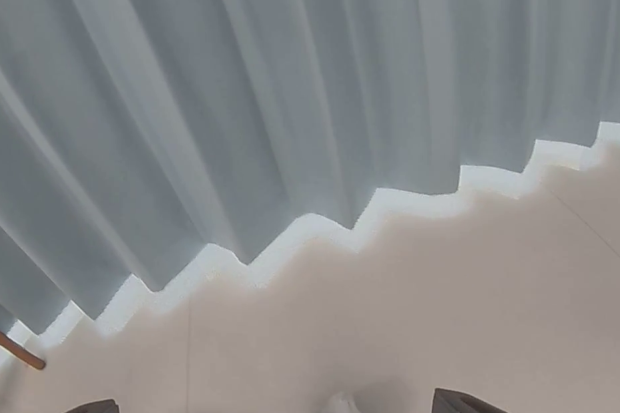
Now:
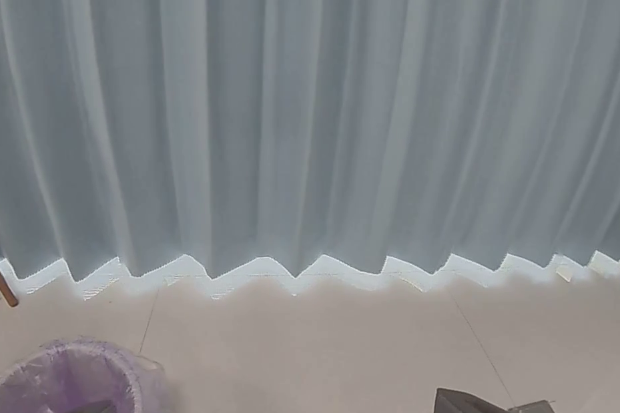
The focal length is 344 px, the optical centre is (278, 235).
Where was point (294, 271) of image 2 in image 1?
[348, 222]
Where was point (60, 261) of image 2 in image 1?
[71, 304]
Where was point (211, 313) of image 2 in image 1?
[259, 309]
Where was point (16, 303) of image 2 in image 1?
[43, 365]
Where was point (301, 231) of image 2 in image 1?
[341, 169]
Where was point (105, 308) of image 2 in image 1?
[136, 342]
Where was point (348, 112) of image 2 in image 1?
out of view
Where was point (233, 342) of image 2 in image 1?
[298, 341]
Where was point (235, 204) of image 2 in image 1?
[242, 163]
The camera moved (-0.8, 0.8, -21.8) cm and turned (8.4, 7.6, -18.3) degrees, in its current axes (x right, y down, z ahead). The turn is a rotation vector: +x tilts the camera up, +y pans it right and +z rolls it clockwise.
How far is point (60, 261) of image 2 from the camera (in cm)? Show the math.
In image 1: (71, 304)
Lens distortion: too large to triangulate
Estimated depth ≈ 93.2 cm
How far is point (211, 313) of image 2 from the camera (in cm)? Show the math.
In image 1: (259, 309)
Lens distortion: small
With the camera's turn undone = (259, 309) rotated by (-8.4, -7.6, 18.3) degrees = (179, 347)
Parallax in y = 347 - 313 = 34 px
Pixels from centre = 347 - 235 = 112 px
Depth = (focal length × move down - pixels from centre × move ahead) / parallax = (344 × 0.8 - 112 × (-21.8)) / 34 = (275.2 - (-2441.6)) / 34 = 2716.8 / 34 = 79.9 cm
